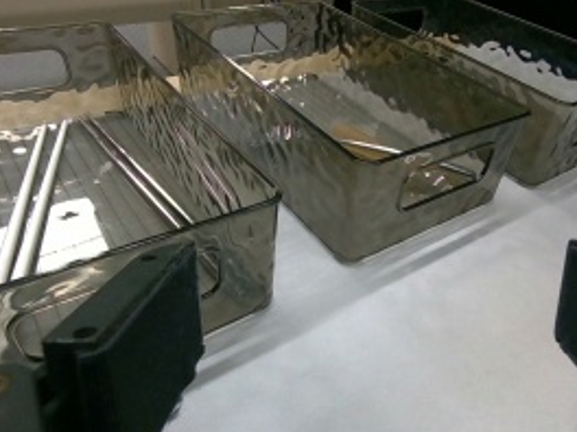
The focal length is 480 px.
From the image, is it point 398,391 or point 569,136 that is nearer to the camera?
point 398,391

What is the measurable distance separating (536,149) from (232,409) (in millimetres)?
295

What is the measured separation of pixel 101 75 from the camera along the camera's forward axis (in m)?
0.406

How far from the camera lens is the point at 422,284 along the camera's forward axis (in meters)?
0.283

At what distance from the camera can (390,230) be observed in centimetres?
29.5

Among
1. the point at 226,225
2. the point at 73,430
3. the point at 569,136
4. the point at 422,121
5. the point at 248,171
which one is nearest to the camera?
the point at 73,430

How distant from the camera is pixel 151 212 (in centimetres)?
32.3

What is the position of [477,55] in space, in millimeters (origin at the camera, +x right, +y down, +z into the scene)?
(224, -190, 545)

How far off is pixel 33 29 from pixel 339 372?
0.324m

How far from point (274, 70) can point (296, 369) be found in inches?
13.51

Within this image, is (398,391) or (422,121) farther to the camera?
(422,121)

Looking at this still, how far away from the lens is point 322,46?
1.612ft

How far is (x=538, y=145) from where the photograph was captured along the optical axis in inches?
13.84

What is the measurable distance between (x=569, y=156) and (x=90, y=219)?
14.40 inches

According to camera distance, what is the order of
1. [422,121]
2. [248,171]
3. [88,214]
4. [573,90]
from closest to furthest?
1. [248,171]
2. [88,214]
3. [422,121]
4. [573,90]

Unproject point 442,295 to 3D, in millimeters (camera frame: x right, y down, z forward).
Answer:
(93, 48, 276)

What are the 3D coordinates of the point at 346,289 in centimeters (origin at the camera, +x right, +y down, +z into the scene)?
(3.5, 4.3, 27.8)

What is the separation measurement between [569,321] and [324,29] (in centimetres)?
44.4

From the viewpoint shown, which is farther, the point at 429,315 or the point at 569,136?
the point at 569,136

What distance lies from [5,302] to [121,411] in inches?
5.04

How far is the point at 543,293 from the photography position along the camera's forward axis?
0.280 m

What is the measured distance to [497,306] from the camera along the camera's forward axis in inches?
10.66

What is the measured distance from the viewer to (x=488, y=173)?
1.053 feet
